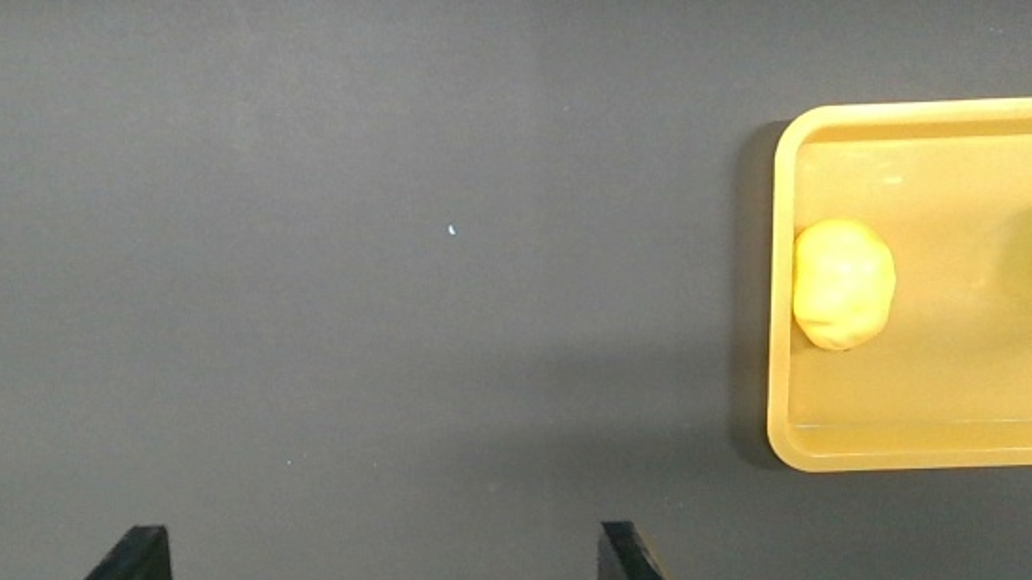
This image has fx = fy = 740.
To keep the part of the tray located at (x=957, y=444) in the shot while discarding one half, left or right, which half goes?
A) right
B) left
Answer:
B
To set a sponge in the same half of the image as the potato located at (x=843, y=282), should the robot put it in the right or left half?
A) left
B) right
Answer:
B
